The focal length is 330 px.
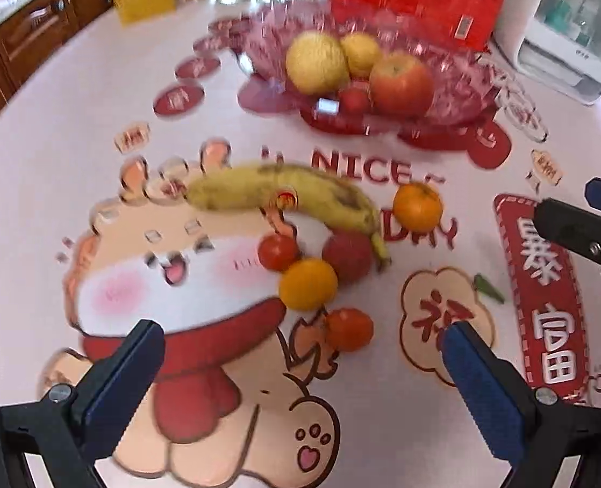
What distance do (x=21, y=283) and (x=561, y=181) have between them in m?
0.559

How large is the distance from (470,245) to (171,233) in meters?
0.233

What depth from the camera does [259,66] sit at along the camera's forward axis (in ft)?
0.879

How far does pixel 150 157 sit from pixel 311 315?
193 millimetres

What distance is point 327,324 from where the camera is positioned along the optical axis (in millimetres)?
189

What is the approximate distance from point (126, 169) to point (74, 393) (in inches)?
9.25

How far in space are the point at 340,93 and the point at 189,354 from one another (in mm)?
251

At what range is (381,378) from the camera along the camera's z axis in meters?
0.191

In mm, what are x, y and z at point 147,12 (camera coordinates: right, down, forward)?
(-257, -382, 406)

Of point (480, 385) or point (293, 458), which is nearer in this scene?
point (480, 385)

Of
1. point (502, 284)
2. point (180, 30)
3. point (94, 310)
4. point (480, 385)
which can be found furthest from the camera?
point (180, 30)

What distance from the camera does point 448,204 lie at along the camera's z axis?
0.263 m

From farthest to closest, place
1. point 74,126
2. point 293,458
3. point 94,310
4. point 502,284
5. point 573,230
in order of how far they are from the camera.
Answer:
point 74,126
point 502,284
point 94,310
point 293,458
point 573,230

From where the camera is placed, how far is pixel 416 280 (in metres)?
0.226

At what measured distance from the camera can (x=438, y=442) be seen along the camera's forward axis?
17.1 cm

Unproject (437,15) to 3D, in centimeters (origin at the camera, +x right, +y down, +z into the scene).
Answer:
(20.9, -34.4, 38.1)

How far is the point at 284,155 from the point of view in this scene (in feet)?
0.896

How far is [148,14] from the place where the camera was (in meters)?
0.410

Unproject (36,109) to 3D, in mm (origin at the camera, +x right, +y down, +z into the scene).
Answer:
(-339, -168, 296)

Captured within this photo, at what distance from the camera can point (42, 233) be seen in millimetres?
217

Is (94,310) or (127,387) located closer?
(127,387)

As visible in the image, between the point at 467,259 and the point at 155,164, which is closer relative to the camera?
the point at 467,259

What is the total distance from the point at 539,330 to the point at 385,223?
161mm
